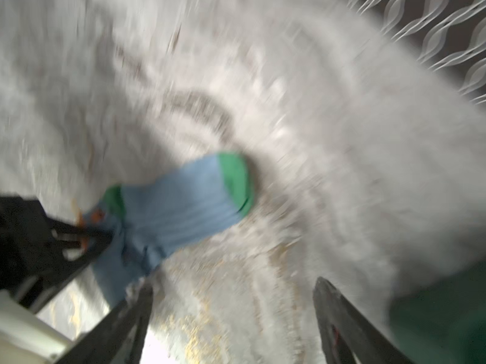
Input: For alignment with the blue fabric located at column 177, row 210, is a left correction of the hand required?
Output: yep
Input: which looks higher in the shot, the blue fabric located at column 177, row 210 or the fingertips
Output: the blue fabric located at column 177, row 210
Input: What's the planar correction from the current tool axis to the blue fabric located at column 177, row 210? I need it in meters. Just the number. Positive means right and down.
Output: (-0.069, 0.069)
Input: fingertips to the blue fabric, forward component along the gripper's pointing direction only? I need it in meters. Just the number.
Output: 0.158
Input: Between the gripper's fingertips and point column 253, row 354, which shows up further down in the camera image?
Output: point column 253, row 354
